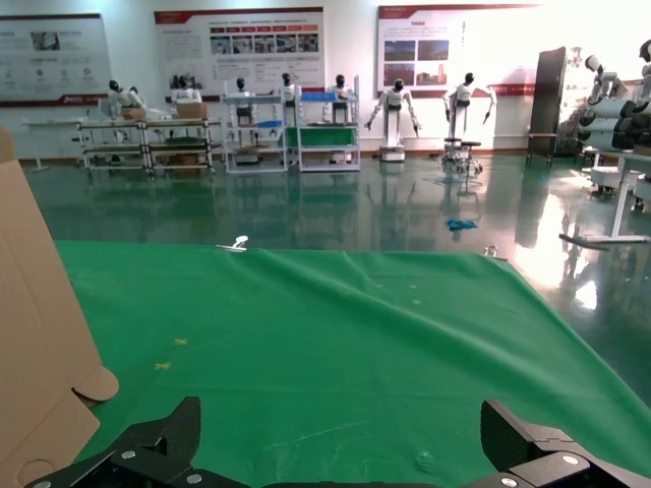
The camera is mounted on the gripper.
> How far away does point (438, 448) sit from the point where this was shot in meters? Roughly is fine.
0.4 m
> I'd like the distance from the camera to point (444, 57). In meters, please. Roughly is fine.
5.6 m
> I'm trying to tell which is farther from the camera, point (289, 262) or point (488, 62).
Point (488, 62)
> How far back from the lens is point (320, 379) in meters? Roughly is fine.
0.5 m
